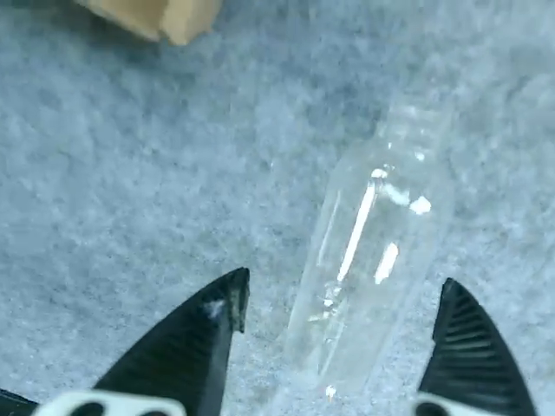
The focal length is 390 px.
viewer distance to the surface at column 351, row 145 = 15 cm
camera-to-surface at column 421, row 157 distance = 15 cm
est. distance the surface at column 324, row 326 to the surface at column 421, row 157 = 9 cm
